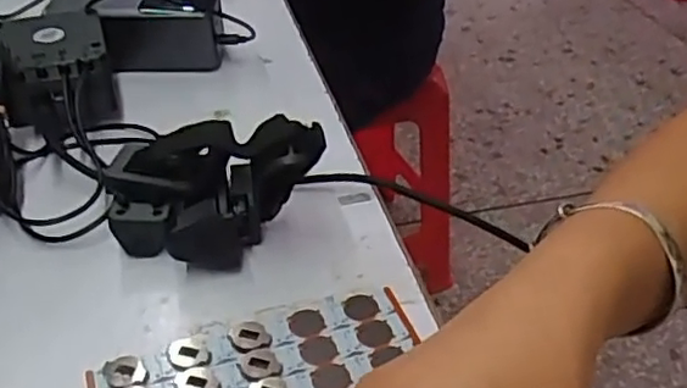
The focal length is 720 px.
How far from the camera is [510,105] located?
1.885 metres

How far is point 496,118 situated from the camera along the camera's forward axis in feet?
5.974

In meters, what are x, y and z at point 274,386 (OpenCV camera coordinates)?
(-0.032, 0.089, 0.334)

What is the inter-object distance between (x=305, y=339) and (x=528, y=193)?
1.350 metres

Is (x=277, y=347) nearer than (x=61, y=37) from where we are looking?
Yes

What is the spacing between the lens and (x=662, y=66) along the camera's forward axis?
2050mm

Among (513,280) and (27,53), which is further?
(27,53)

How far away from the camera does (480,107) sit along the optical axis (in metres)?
1.859

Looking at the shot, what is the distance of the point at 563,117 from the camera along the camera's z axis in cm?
184.6

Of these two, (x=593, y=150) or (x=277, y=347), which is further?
(x=593, y=150)

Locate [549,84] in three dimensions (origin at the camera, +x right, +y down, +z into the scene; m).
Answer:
(0.574, -0.303, 1.995)

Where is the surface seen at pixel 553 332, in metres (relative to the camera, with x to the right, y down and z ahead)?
(0.075, 0.049, 0.256)

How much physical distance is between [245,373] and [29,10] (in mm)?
462

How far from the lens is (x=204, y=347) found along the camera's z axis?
0.353m

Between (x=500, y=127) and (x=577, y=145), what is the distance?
192mm

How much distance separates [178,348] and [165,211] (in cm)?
8.3

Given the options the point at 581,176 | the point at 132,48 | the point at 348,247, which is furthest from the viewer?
the point at 581,176

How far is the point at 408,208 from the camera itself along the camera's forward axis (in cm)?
157.6

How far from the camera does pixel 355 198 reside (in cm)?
44.9

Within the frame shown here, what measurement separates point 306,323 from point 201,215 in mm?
79

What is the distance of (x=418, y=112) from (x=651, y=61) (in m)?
1.214

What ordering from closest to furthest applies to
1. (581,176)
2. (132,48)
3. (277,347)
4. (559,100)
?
(277,347) → (132,48) → (581,176) → (559,100)

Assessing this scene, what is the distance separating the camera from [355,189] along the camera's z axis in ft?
1.470
